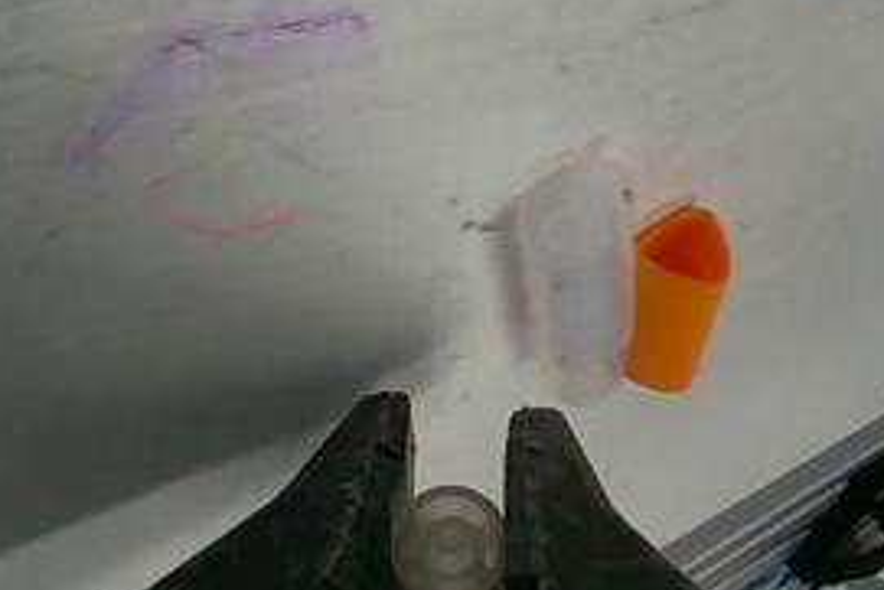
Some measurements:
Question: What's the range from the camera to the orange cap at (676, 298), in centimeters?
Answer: Its depth is about 16.7 cm.

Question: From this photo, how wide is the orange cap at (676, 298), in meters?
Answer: Around 0.011 m, I'd say.

